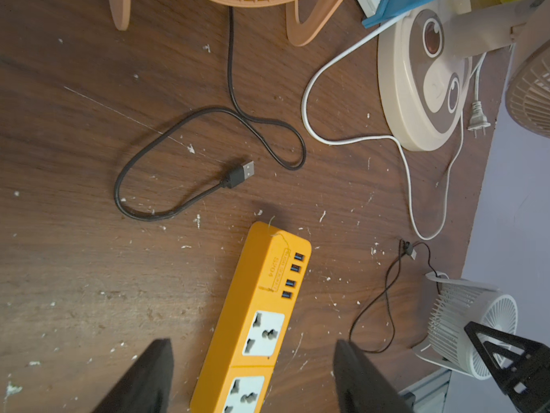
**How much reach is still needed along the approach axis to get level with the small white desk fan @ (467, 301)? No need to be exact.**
Approx. 21 centimetres.

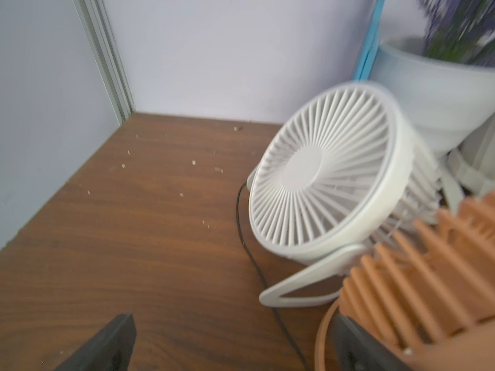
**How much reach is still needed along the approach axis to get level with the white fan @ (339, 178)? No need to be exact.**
Approx. 7 centimetres.

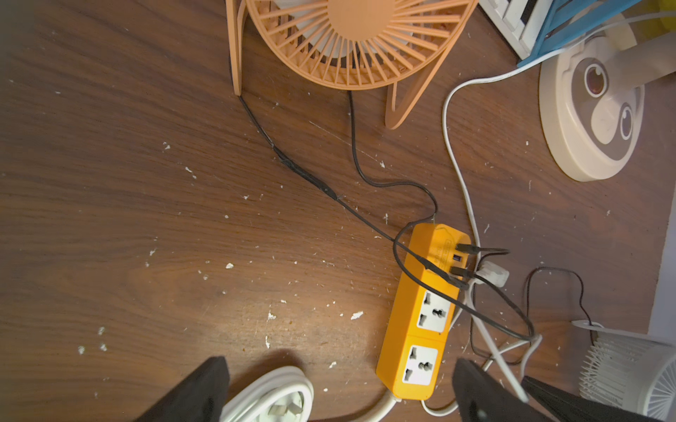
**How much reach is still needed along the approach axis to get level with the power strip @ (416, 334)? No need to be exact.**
Approx. 9 centimetres.

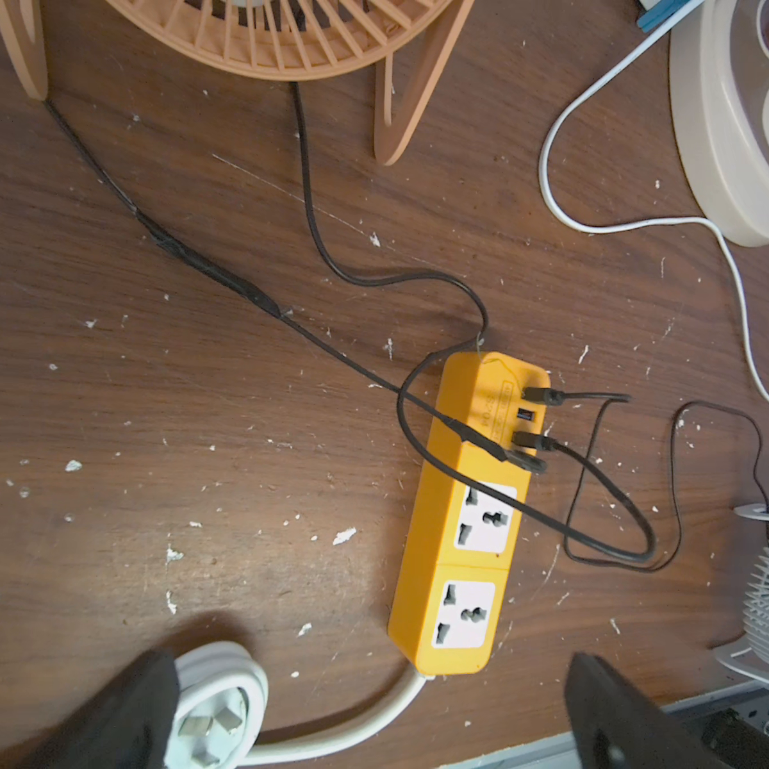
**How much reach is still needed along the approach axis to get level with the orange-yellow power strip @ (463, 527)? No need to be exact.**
Approx. 11 centimetres.

